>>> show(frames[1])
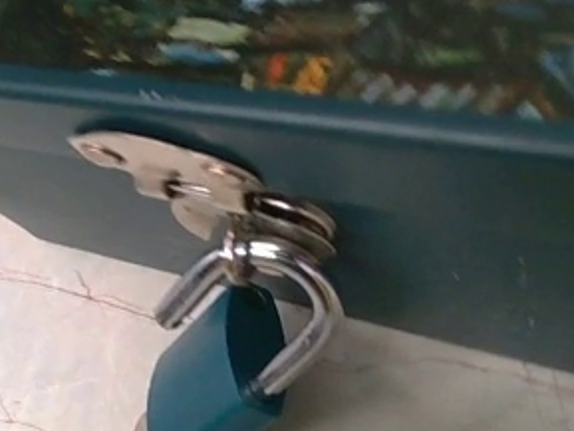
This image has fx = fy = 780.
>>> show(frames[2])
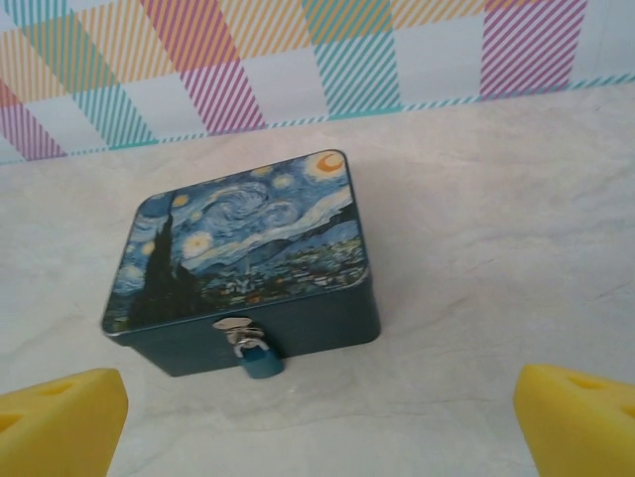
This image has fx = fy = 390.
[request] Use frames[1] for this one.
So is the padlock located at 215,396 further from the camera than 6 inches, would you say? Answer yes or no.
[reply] no
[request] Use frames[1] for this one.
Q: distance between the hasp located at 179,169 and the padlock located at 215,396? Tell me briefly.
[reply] 1.5 inches
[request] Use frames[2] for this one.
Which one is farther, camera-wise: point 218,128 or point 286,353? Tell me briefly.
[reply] Point 218,128 is farther.
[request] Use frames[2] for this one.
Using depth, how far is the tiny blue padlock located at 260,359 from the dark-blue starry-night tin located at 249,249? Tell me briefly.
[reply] They're about 2.9 inches apart.
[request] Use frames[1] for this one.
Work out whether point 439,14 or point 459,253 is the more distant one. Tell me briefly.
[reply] point 459,253
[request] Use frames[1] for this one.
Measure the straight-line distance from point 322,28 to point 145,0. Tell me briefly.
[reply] It comes to 0.8 inches.
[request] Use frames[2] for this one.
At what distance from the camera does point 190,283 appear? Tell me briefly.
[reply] About 9.8 inches.
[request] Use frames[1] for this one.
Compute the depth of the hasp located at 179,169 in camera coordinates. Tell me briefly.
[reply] The depth is 3.3 inches.
